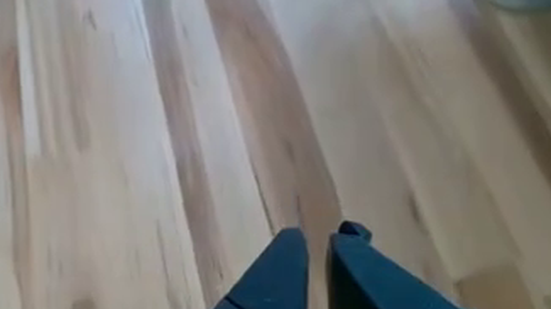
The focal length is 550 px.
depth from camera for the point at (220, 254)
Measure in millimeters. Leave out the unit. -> 311
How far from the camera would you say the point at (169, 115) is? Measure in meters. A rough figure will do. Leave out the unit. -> 0.35
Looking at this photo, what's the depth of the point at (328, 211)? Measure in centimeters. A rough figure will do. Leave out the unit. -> 32
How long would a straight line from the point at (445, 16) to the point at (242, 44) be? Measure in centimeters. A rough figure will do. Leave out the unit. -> 15
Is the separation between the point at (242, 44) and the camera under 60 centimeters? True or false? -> True.
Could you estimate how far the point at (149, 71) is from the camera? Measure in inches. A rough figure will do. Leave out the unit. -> 14
